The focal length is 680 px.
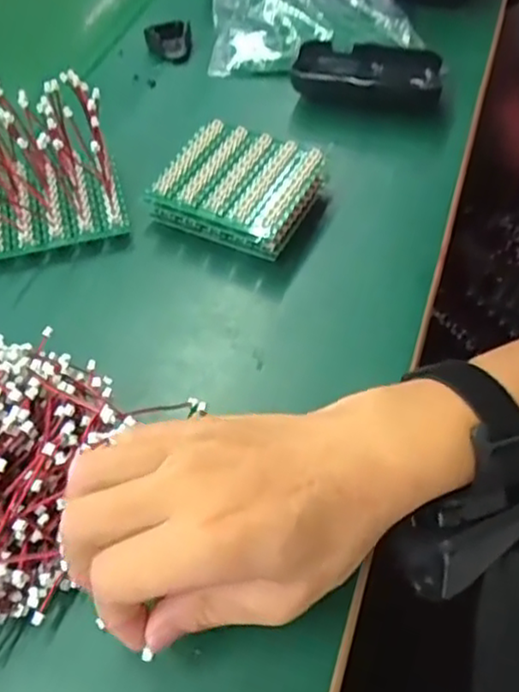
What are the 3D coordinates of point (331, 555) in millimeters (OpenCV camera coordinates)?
(26, 76, 244)

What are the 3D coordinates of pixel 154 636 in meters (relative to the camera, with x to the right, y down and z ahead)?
(-0.039, 0.109, 0.258)

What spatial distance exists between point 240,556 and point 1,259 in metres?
0.275

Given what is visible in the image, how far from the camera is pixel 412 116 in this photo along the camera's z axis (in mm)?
495

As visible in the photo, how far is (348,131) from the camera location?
1.621ft

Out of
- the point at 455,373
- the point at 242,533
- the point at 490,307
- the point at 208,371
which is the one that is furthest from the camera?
the point at 490,307

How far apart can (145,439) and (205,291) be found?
0.166 metres

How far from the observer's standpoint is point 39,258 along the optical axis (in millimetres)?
432

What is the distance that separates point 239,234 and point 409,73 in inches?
8.24

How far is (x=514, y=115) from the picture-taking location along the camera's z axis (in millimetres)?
991

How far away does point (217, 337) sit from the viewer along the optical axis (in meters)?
0.386

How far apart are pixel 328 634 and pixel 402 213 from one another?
11.56 inches

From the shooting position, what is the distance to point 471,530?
0.286 meters

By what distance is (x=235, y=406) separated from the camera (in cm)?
36.3

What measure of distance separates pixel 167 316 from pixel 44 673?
0.195 m

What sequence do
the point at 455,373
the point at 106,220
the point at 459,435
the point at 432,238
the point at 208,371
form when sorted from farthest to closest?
the point at 432,238
the point at 106,220
the point at 208,371
the point at 455,373
the point at 459,435

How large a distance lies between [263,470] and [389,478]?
0.158 feet

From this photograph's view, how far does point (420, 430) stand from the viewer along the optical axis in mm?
265

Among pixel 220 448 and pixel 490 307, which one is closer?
pixel 220 448

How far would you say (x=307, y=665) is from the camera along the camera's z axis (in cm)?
27.9

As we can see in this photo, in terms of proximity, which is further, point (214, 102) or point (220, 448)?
point (214, 102)

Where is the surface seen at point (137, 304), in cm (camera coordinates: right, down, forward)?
(-7.2, -2.4, 41.2)

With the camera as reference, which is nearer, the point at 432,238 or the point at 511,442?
the point at 511,442
